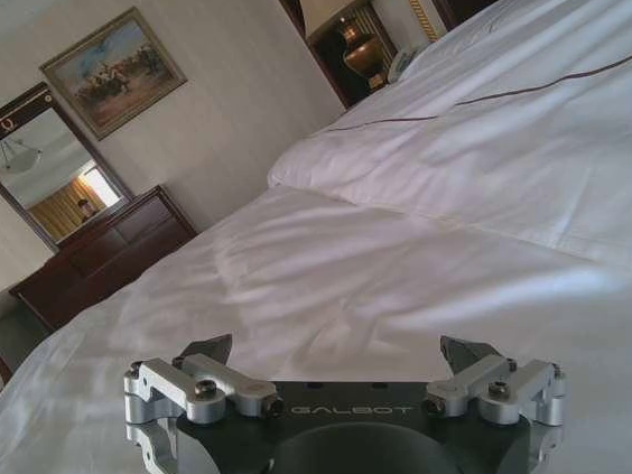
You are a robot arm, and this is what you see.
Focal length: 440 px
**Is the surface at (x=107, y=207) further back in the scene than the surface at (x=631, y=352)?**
Yep.

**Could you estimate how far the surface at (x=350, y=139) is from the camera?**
92.4cm.

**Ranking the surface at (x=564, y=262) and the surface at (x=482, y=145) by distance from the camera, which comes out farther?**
The surface at (x=482, y=145).

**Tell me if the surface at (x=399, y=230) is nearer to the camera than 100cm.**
Yep.

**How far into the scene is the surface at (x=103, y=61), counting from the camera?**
317.7cm.

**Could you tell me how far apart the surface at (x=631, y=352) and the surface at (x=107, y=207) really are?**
353.7cm.

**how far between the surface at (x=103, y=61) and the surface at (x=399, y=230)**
336.1cm.

